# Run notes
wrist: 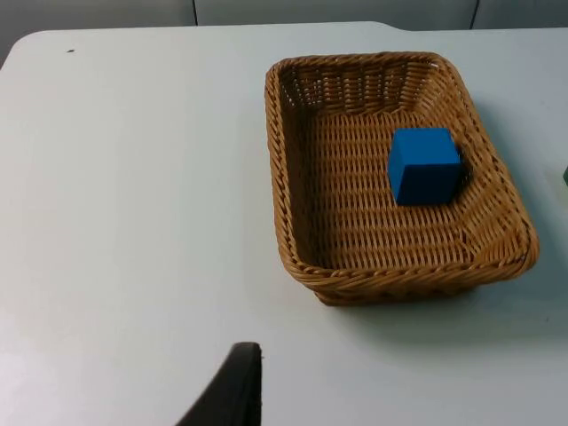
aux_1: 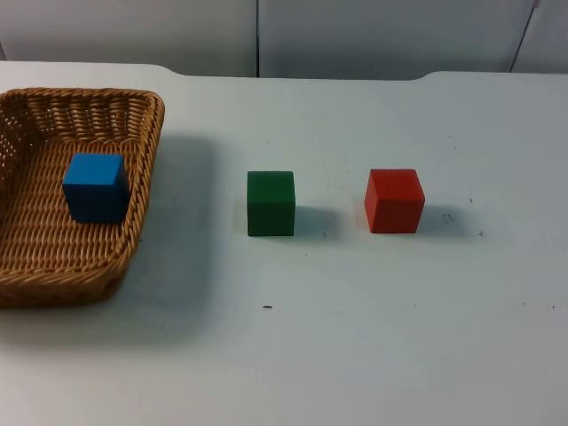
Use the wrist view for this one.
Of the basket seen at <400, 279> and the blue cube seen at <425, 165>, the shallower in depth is the basket.
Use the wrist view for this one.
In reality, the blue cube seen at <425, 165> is 7.0 cm wide.
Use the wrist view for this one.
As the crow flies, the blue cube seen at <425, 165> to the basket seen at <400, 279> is 13.0 cm.
